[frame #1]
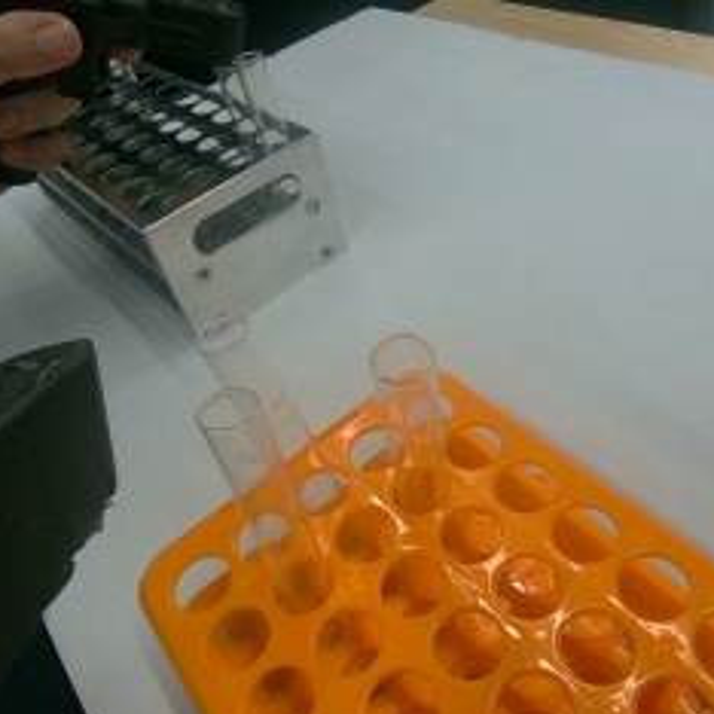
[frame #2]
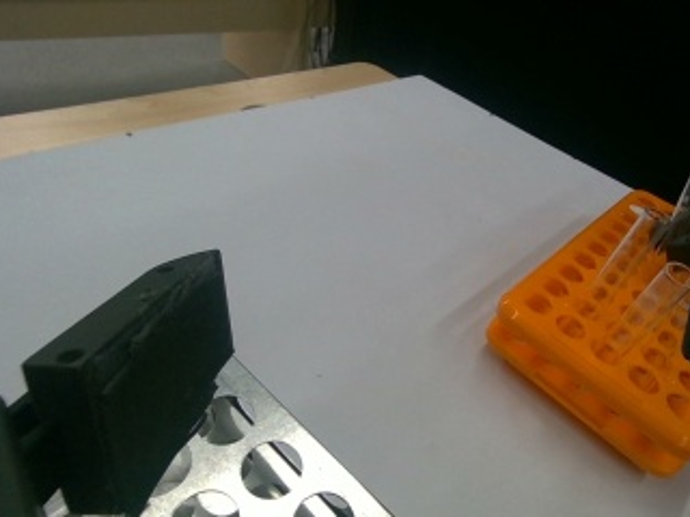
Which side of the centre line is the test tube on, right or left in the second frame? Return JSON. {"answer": "right"}
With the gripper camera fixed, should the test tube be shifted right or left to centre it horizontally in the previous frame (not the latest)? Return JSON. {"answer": "right"}
